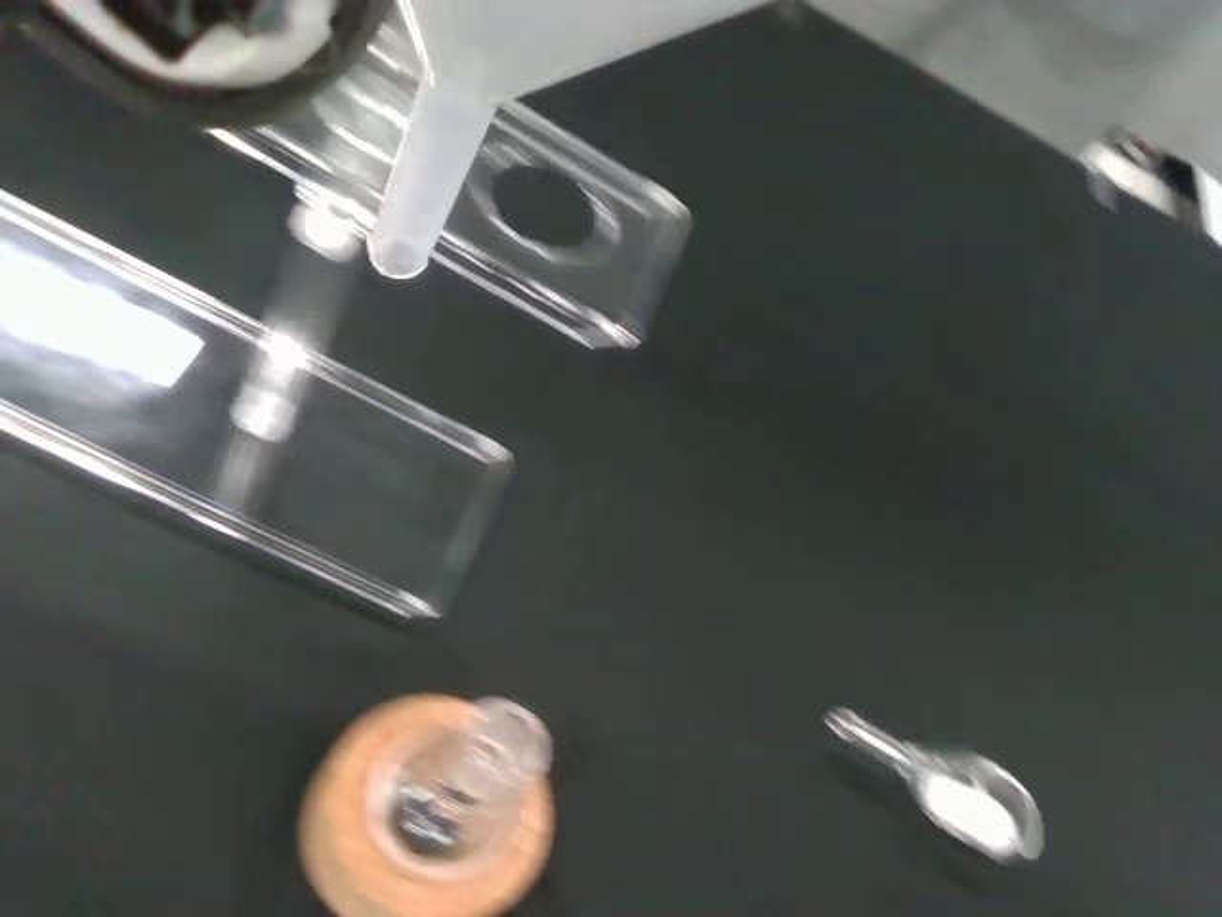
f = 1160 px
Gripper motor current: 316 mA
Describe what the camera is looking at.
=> The view looks down at a dark tabletop with clear plastic pieces on the left, one of them with a round hole in it. An orange, rounded object with a clear top sits near the bottom, and a small shiny spoon-shaped item lies at the lower right. A pale, translucent finger-like part reaches in from the top, and the image is somewhat blurry.
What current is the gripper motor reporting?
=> 316 mA
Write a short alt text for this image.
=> Blurry overhead view of clear plastic pieces and a few small items on a dark surface.
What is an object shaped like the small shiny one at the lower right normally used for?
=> It looks like a small spoon or scoop, which is normally used for scooping up small amounts of material.
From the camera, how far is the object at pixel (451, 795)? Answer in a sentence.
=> Seen from the camera, the object at pixel (451, 795) lies at a depth of 38.0 centimetres.
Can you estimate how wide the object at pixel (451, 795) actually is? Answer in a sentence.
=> The true width of the object at pixel (451, 795) is 4.2 centimetres.
